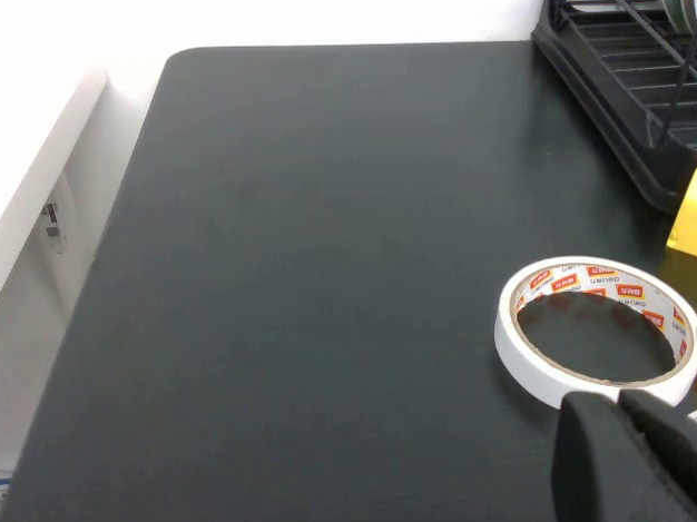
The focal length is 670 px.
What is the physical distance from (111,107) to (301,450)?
0.47m

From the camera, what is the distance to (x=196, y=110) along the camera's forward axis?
0.52m

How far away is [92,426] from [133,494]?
4.2 centimetres

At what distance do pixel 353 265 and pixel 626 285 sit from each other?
143 mm

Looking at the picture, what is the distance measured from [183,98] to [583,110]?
31.1cm

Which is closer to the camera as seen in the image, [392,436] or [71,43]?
[392,436]

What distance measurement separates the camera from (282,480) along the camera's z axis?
272 millimetres

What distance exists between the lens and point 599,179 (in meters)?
0.44

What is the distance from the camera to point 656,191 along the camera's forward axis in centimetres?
41.7

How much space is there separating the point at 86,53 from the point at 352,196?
1.066 ft

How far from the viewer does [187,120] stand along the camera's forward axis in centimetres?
50.8

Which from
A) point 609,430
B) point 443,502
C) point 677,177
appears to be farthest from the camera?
point 677,177

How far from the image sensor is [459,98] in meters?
0.54

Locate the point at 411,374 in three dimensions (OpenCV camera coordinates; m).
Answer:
(0.030, 0.053, 0.315)

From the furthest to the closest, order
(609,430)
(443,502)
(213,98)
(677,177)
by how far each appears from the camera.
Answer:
1. (213,98)
2. (677,177)
3. (443,502)
4. (609,430)

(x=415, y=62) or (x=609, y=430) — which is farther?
(x=415, y=62)

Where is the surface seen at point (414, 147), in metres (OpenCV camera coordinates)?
(0.047, -0.080, 0.477)

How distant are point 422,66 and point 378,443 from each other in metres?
0.39

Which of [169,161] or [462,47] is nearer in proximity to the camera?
[169,161]

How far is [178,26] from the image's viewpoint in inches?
23.59

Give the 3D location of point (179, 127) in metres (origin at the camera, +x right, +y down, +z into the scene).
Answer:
(-0.125, -0.099, 0.500)

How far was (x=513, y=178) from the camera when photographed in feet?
1.46

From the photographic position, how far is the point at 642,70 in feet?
1.70
